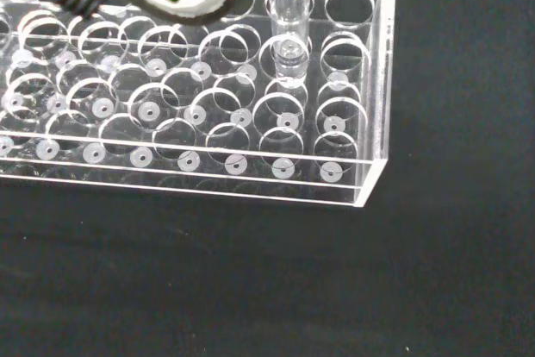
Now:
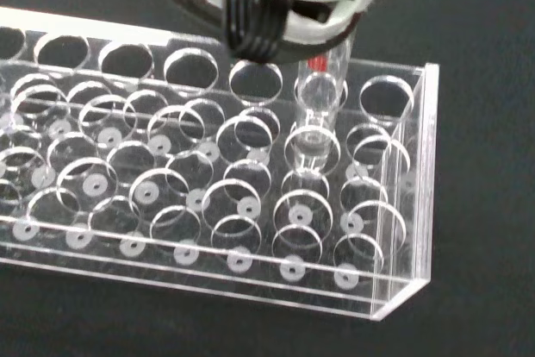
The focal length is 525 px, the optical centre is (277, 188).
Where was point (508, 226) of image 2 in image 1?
[480, 114]
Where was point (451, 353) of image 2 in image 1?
[426, 230]
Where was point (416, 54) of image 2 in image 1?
out of view
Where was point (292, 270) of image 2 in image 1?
[283, 170]
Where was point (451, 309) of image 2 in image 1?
[427, 192]
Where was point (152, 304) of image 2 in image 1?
[163, 209]
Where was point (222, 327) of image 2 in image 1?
[225, 223]
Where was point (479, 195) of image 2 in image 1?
[453, 88]
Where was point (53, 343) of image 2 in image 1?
[83, 246]
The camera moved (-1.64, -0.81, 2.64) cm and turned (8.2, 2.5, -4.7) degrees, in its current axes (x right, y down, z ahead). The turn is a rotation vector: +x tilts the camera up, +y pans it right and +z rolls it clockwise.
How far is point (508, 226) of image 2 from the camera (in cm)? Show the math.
Match in image 1: (480, 114)
Lens distortion: small
Corrected for the turn = (480, 114) rotated by (-8.2, -2.5, 4.7) degrees = (455, 206)
Disparity in x = 455 − 508 = -53 px
Pixels from centre = 455 − 277 = 178 px
Depth = (focal length × move right − pixels from centre × move ahead) / disparity = (525 × (-1.64) − 178 × 2.64) / (-53) = (-861 − 469.92) / (-53) = -1330.92 / (-53) = 25.1 cm
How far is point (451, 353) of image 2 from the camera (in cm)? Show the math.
Match in image 1: (426, 230)
Lens distortion: small
Corrected for the turn = (426, 230) rotated by (-8.2, -2.5, 4.7) degrees = (398, 317)
Disparity in x = 398 − 451 = -53 px
Pixels from centre = 398 − 277 = 121 px
Depth = (focal length × move right − pixels from centre × move ahead) / disparity = (525 × (-1.64) − 121 × 2.64) / (-53) = (-861 − 319.44) / (-53) = -1180.44 / (-53) = 22.3 cm
